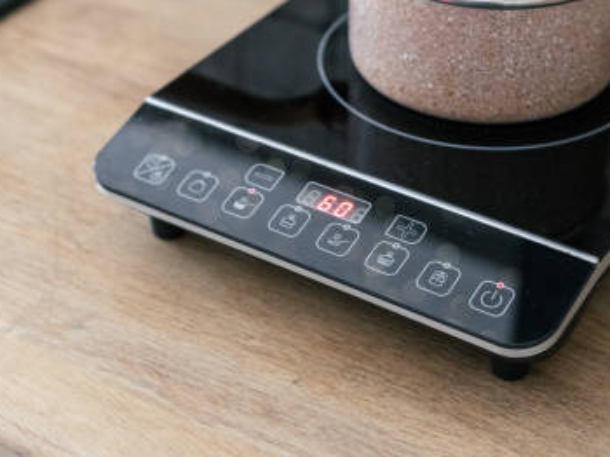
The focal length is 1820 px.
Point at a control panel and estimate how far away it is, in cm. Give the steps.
Pixel: (347, 227)
Opposite edges: (107, 147), (570, 307)
Span in the image = sqrt((570 - 107)^2 + (307 - 147)^2) = 490 px
Actual span: about 25.9 cm
Depth = focal length * actual span / span in the image = 1820 * 25.9 / 490 = 96.2 cm
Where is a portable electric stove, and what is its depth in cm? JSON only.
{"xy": [431, 175], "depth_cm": 98.3}
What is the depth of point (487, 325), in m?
0.905
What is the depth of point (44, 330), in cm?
96.9
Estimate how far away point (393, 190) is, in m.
0.973
